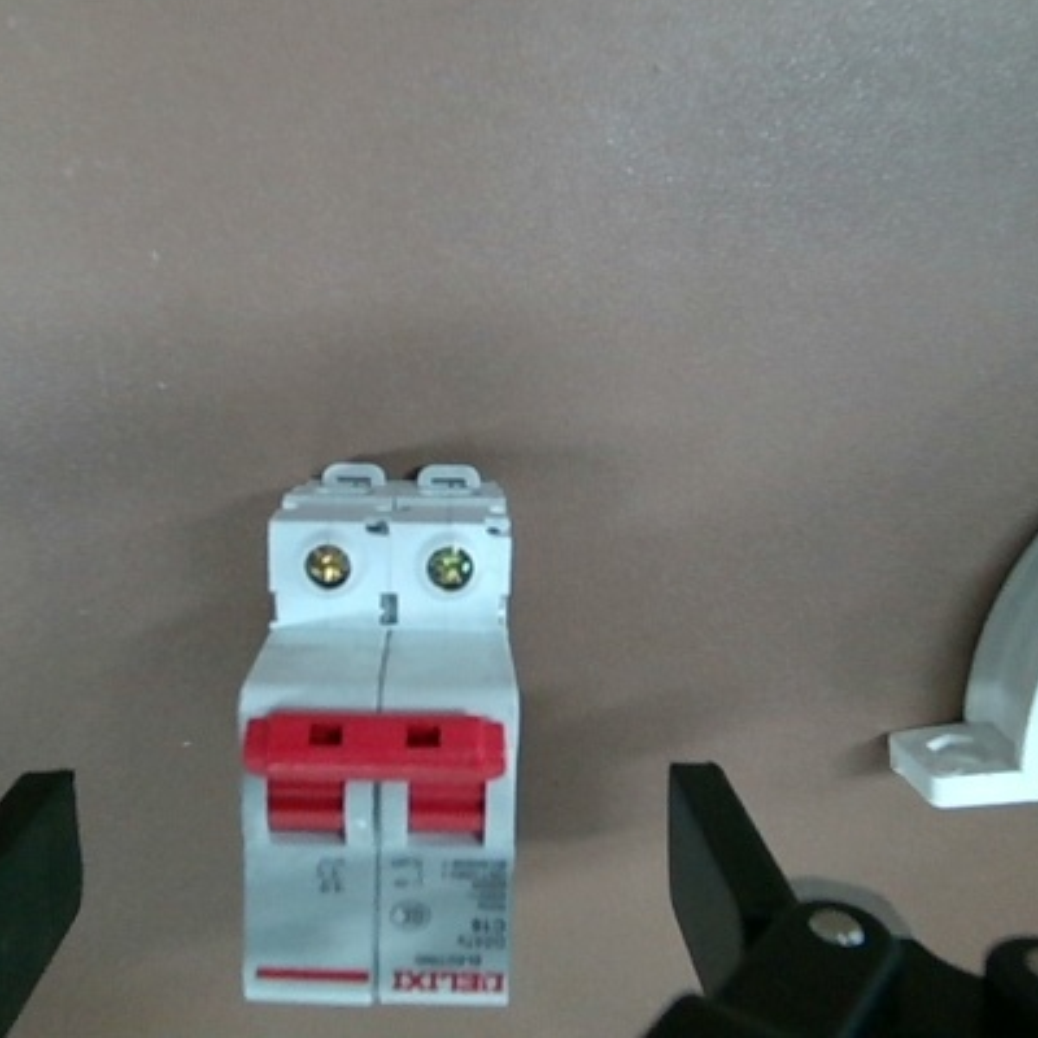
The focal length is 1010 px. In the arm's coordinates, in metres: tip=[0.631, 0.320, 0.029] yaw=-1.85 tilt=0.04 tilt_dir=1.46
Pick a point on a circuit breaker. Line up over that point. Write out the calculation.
Circuit breaker: at (377, 712)
Spot straight below the gripper: (373, 784)
Offset right in the image ≈ 0.004 m
Offset up in the image ≈ 0.028 m
Image right, in the arm's axes = (cos(yaw), sin(yaw)) = (cos(-1.85), sin(-1.85)) = (-0.276, -0.961)
Image up, in the arm's axes = (-sin(yaw), cos(yaw)) = (0.961, -0.276)
Move = offset right × image right + offset up × image up = 0.004 × (-0.276, -0.961) + 0.028 × (0.961, -0.276) = (0.026, -0.012) m
Target = tip + move = (0.631, 0.320) + (0.026, -0.012) = (0.657, 0.308) m
Length of the move = √(0.026² + (-0.012)²) = 0.029 m
Lined up already (within 0.02 m)? 0.029 ≥ 0.02, so no
